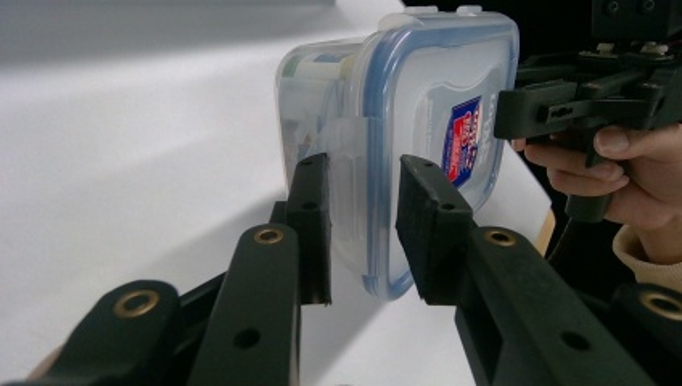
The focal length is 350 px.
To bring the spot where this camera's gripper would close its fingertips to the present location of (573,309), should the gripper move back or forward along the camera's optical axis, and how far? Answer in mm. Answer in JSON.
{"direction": "back", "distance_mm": 57}

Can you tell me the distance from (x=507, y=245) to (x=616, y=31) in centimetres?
22.2

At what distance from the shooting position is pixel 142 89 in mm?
187

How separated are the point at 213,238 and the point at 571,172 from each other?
0.226m

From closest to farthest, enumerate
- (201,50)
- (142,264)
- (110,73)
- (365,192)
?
1. (365,192)
2. (142,264)
3. (110,73)
4. (201,50)

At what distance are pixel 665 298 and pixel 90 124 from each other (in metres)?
0.209

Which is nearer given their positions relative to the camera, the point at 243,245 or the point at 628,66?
the point at 243,245

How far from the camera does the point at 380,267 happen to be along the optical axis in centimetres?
11.5

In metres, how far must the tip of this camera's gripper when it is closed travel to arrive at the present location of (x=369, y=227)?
0.009

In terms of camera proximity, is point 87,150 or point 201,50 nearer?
point 87,150

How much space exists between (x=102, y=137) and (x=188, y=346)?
14.5cm

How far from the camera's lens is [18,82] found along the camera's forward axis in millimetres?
154

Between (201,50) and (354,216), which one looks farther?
(201,50)

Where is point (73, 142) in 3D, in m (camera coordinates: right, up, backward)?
(-0.121, 0.023, -0.156)

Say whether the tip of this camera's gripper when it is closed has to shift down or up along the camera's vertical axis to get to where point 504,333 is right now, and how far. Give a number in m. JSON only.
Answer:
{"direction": "down", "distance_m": 0.021}

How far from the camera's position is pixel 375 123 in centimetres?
9.9

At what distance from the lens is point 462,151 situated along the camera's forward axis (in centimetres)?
16.9

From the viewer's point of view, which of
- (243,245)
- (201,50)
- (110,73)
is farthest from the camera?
(201,50)

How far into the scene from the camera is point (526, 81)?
0.716 feet

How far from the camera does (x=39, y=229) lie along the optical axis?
0.441ft

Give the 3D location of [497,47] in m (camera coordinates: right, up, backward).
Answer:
(0.074, 0.069, -0.163)

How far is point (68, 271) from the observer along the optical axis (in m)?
0.134

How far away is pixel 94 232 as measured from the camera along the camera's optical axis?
0.144 meters

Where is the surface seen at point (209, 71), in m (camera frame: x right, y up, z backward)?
(-0.083, 0.077, -0.219)

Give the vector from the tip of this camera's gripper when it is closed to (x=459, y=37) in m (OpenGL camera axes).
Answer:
(0.035, 0.061, -0.020)

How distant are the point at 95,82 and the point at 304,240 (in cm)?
16.2
